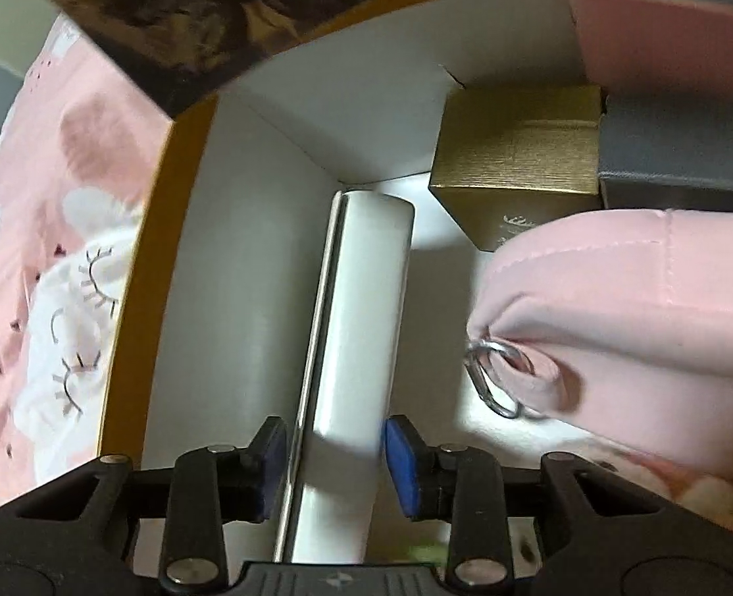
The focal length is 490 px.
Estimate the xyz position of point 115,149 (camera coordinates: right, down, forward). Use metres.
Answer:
(-0.157, -0.096, 0.272)

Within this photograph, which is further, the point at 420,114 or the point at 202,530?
the point at 420,114

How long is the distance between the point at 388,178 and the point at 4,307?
16.09 inches

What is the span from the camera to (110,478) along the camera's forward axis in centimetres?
8.0

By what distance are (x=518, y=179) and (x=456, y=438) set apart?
89 mm

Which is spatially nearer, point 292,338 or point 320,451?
point 320,451

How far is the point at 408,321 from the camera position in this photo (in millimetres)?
184

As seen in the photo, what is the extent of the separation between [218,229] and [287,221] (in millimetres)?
36

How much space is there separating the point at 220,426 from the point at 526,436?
10.2 cm

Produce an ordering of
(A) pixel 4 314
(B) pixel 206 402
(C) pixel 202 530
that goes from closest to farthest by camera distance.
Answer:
(C) pixel 202 530 → (B) pixel 206 402 → (A) pixel 4 314

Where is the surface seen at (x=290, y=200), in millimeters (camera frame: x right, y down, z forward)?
(-31, -40, 197)

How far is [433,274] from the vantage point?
0.604 ft

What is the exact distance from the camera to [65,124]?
0.262 meters

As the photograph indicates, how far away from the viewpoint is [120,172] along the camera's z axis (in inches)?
11.01

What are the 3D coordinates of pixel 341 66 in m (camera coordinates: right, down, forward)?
(-0.008, -0.079, 0.155)

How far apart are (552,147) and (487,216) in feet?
0.106

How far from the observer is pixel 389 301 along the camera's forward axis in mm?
145

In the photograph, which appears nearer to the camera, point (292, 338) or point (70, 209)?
point (292, 338)

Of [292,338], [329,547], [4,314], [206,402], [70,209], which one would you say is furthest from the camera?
[4,314]

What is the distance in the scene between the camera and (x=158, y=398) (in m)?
0.137

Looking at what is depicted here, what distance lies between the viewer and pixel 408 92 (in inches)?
6.37

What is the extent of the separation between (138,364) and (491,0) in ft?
0.486

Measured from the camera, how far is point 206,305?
0.158 meters
